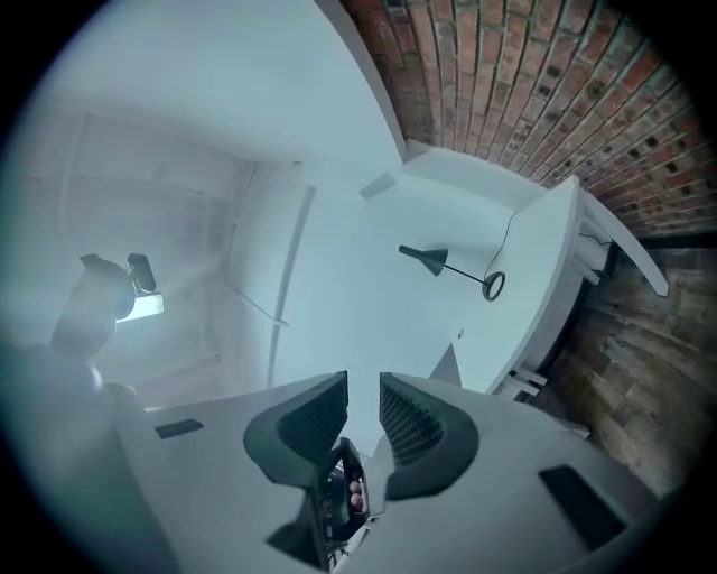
distance from camera to the lamp seen at <440, 261>? In m, please. Digits only.
Answer: 0.664
What's the distance to point <431, 335> from the camera position? In m, please. Digits only.
Answer: 0.948
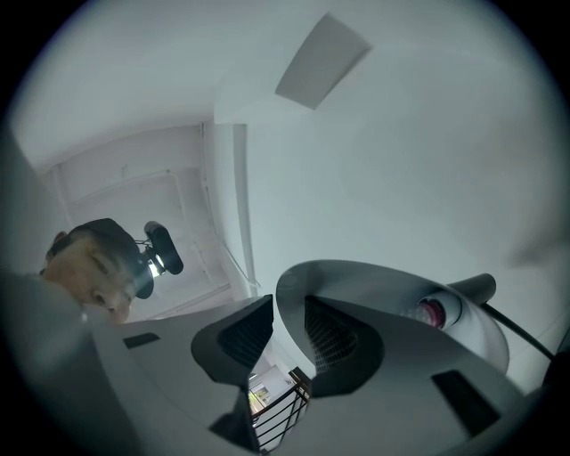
distance from camera to point <186, 139>? In m, please. Digits only.
Answer: 0.969
What's the distance to point <204, 191> from the camera position? In m, please. Digits only.
Answer: 1.382
